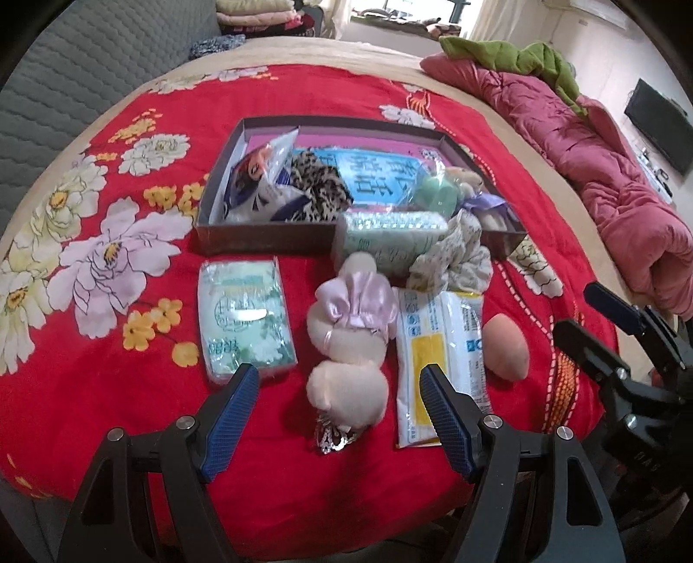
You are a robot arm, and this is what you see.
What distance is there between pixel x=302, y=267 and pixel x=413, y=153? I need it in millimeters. around 260 millimeters
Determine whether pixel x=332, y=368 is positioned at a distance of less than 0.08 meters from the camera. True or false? false
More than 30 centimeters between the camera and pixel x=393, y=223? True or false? false
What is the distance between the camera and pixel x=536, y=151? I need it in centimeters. around 56.4 centimeters
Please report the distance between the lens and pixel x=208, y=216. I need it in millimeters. around 188 millimeters
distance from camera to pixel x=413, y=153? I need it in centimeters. around 33.0 centimeters
